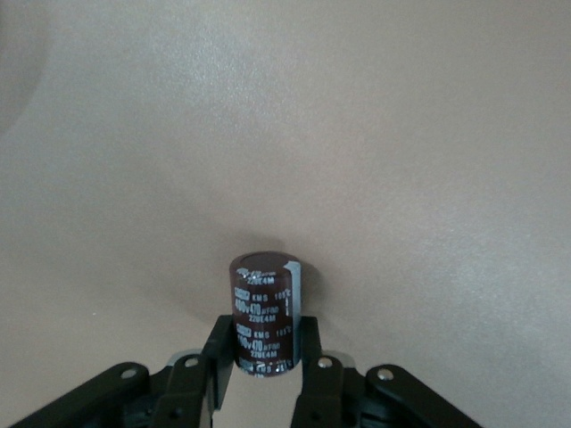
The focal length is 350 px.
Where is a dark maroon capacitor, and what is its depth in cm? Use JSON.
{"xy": [266, 276], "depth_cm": 13.5}
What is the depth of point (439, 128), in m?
0.158
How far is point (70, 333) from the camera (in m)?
0.184
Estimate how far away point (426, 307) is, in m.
0.167
